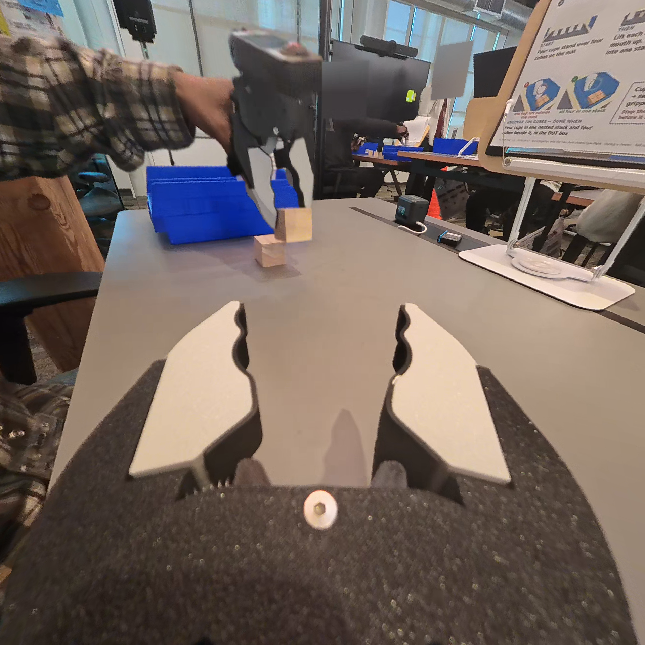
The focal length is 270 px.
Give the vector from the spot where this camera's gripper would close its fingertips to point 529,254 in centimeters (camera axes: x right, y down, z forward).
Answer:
(40.0, -12.1, 37.8)

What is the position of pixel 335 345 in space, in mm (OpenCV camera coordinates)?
(13, 24, 282)

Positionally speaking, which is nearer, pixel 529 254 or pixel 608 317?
pixel 608 317

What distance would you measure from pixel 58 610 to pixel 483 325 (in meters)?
0.370

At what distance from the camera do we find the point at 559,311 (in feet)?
1.189

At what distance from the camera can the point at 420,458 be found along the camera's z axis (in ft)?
0.213

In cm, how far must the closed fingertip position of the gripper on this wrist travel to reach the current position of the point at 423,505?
10.5

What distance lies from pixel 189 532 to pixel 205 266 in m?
0.424

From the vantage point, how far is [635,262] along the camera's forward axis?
913 millimetres

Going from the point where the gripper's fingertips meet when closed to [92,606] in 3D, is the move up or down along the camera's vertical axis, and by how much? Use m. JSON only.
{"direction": "down", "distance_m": 0.049}

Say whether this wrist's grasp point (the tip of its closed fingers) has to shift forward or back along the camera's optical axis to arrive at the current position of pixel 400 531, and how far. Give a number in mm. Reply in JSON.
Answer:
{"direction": "back", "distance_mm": 97}

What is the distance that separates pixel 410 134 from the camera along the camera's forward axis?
2763 mm

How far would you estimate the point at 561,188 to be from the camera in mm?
1532

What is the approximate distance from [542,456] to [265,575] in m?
0.064

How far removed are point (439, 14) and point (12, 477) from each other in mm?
7442

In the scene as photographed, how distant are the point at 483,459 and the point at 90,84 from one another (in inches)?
18.09

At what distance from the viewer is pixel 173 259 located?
43.4 cm

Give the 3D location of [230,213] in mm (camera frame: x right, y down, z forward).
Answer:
(-169, -200, 495)

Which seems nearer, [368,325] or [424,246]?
[368,325]

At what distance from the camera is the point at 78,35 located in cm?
306.5

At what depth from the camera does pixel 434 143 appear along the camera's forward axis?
221.0 centimetres

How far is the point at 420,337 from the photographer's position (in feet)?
0.332

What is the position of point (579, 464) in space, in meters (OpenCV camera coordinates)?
(0.179, 0.099, 0.188)

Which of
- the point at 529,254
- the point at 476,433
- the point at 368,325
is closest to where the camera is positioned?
the point at 476,433

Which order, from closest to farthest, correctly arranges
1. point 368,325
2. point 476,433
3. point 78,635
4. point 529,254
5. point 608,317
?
point 78,635 → point 476,433 → point 368,325 → point 608,317 → point 529,254

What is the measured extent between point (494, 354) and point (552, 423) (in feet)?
0.268
